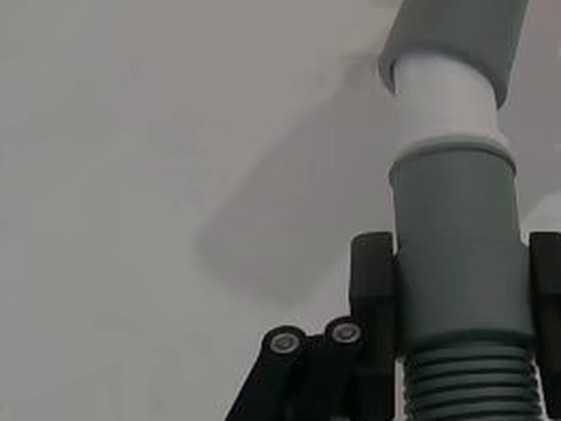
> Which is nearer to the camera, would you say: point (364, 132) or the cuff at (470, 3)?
the cuff at (470, 3)
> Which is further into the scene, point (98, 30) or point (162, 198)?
point (98, 30)
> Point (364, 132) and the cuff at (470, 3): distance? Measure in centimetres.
15.2 centimetres
